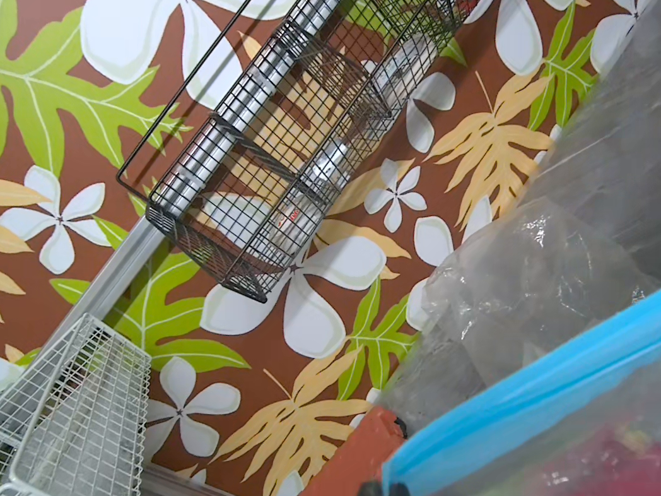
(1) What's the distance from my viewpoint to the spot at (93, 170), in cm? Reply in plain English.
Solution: The z-distance from the camera to the spot at (93, 170) is 49.1 centimetres.
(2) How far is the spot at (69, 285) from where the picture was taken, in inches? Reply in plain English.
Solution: The camera is separated from the spot at (69, 285) by 20.0 inches.
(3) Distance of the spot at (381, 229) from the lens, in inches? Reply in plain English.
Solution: From where the picture was taken, the spot at (381, 229) is about 24.4 inches away.
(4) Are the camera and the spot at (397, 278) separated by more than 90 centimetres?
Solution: No
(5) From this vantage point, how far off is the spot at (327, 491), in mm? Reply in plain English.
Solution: The z-distance from the camera to the spot at (327, 491) is 527 millimetres.
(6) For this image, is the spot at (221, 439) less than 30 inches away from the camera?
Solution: Yes
